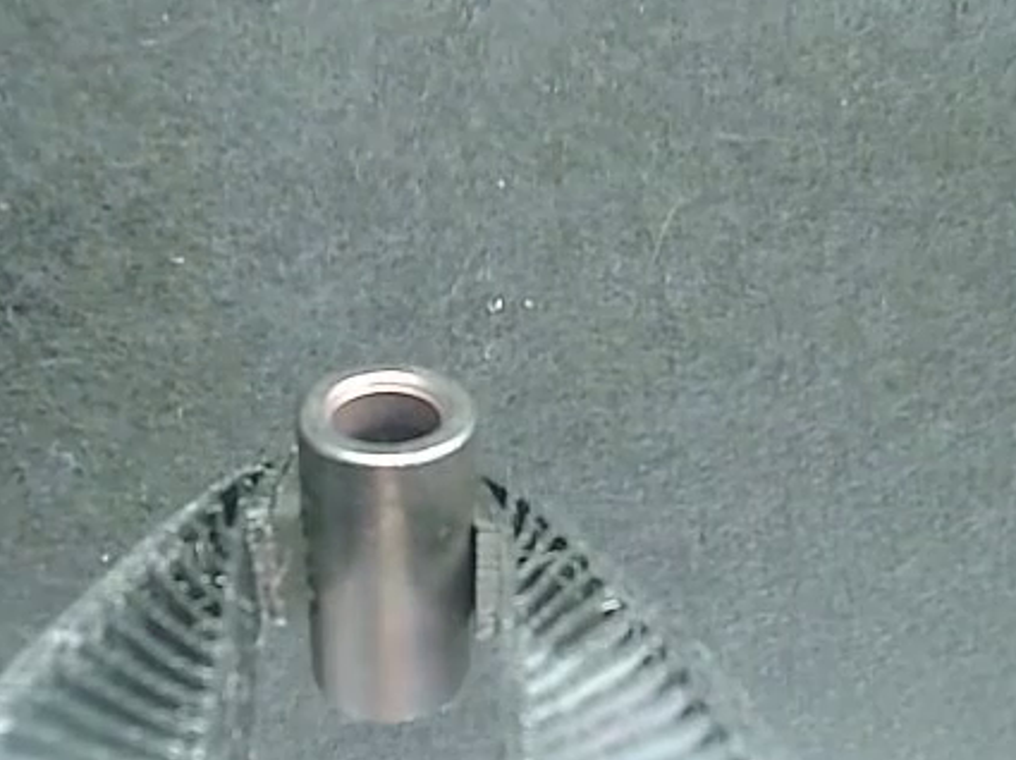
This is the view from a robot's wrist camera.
At its longest, the dark sleeve measures roughly 41 millimeters.
The physical width of the dark sleeve comes out to 18 millimeters.
